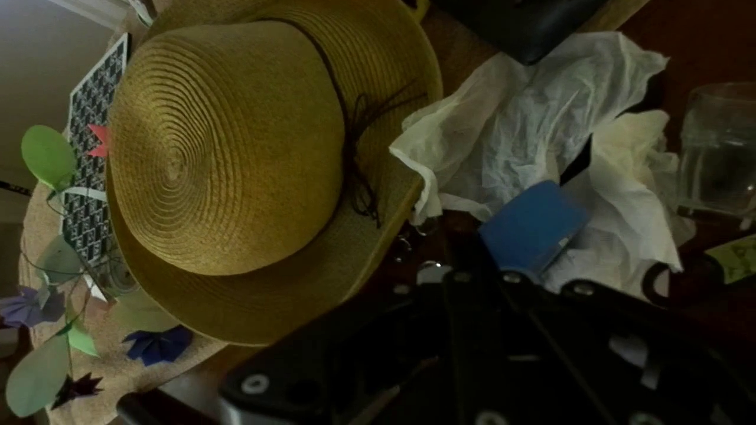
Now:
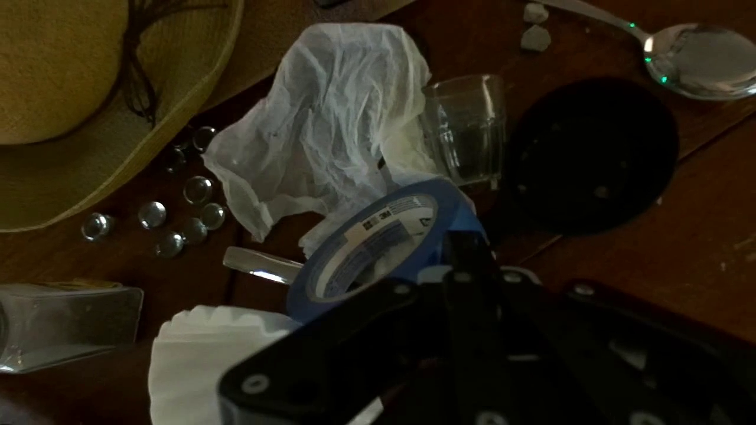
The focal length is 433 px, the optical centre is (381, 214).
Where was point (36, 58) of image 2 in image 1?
[290, 189]
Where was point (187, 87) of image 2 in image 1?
[401, 178]
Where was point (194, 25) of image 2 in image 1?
[397, 121]
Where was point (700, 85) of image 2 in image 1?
out of view
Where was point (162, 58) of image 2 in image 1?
[374, 159]
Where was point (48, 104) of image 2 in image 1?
[298, 225]
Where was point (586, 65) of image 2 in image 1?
out of view
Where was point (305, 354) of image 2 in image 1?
on the gripper
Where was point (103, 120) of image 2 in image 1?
[334, 226]
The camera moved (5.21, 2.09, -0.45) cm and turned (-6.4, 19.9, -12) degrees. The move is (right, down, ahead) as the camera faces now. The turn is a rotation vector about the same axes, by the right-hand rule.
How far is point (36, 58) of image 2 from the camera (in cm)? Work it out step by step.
Match in image 1: (290, 189)
Lens distortion: small
With the camera's turn undone = (290, 189) rotated by (6.4, -19.9, 12) degrees = (125, 93)
Shift in x = 125 − 36 = 89 px
Pixels from centre = 125 − 381 = -256 px
Depth = (focal length × move right − pixels from centre × move ahead) / shift = (433 × 5.21 − (-256) × (-0.45)) / 89 = (2255.93 − 115.2) / 89 = 2140.73 / 89 = 24.1 cm
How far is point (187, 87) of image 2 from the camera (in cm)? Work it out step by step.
Match in image 1: (401, 178)
Lens distortion: small
With the camera's turn undone = (401, 178) rotated by (6.4, -19.9, 12) degrees = (260, 115)
Shift in x = 260 − 187 = 73 px
Pixels from centre = 260 − 381 = -121 px
Depth = (focal length × move right − pixels from centre × move ahead) / shift = (433 × 5.21 − (-121) × (-0.45)) / 73 = (2255.93 − 54.45) / 73 = 2201.48 / 73 = 30.2 cm
